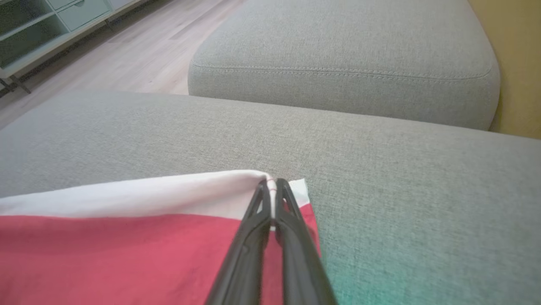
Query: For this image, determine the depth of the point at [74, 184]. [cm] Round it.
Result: 18
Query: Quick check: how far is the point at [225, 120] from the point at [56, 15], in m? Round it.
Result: 2.23
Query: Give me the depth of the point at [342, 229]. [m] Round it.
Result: 0.12
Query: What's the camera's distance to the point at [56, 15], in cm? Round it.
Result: 141
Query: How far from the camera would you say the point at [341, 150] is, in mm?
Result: 161
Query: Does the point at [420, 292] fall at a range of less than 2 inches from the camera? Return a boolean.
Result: false
